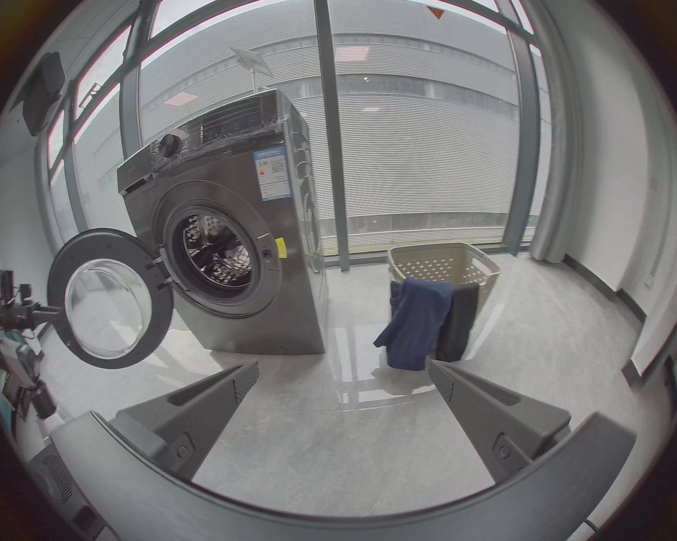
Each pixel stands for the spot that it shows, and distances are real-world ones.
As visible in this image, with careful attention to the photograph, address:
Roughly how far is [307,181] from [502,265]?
1.500 meters

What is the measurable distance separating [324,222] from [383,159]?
552mm

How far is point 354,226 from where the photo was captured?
1248mm

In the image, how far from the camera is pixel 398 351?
545 millimetres

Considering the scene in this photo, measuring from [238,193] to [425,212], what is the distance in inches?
47.74

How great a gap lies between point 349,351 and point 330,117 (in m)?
1.118

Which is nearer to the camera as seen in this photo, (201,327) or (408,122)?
(201,327)

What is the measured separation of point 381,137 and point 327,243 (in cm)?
77.9

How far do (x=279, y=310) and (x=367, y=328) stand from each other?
0.426 m

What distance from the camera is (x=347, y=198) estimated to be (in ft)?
3.758

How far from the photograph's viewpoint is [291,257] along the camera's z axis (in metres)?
0.461

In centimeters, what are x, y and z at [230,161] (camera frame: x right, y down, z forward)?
(-23.8, -23.8, 33.1)

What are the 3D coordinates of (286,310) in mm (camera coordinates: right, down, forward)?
(-167, 130, 558)

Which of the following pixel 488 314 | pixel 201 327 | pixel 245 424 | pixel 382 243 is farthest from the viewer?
pixel 382 243

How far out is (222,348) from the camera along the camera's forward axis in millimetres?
691

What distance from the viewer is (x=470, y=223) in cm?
124.9

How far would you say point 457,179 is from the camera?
42.31 inches

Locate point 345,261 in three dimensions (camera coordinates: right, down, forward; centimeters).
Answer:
(4.2, -5.2, 120.3)

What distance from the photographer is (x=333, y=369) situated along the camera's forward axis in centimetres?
64.4

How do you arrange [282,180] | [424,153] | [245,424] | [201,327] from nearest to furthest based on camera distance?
[282,180], [245,424], [201,327], [424,153]

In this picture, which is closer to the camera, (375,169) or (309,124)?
(309,124)

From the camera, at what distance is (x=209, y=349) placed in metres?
0.708
